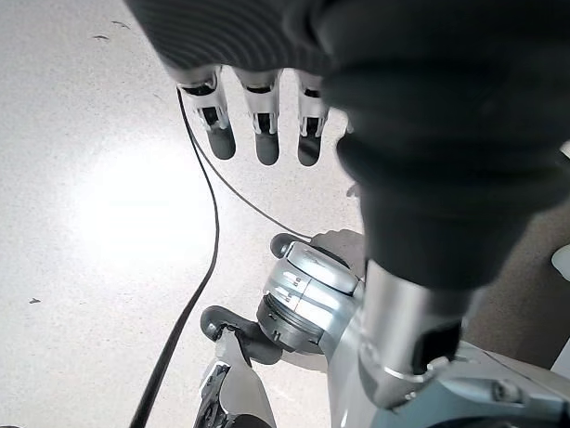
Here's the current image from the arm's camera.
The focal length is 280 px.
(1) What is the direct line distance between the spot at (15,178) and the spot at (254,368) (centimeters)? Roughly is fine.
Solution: Approximately 63 centimeters
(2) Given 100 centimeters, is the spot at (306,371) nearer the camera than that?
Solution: Yes
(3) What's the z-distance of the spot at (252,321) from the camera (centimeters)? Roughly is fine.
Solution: Approximately 60 centimeters
